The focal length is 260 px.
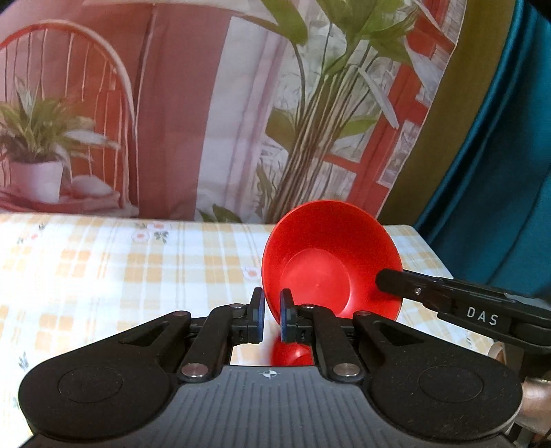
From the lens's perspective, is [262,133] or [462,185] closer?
[262,133]

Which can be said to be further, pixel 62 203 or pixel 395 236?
pixel 395 236

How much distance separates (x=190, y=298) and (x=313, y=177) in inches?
10.93

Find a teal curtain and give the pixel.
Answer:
[499, 155]

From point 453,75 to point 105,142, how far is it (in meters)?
0.625

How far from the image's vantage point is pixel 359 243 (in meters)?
0.212

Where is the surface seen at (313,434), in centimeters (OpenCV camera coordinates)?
(0.8, 3.9, 3.9)

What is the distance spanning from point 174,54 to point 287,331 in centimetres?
33.5

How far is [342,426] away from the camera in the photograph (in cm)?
4.0

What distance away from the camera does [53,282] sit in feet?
0.720

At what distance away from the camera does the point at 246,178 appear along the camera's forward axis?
1.342 ft

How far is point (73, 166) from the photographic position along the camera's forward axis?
12.50 inches

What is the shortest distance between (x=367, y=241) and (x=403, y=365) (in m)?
0.163

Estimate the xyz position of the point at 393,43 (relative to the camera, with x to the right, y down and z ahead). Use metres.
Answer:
(0.184, -0.284, 0.282)

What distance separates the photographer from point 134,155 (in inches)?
13.46

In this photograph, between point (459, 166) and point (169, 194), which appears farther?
point (459, 166)

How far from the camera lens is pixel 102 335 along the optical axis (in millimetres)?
203

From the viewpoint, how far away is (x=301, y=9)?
0.243 meters

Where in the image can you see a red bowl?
[327,262]
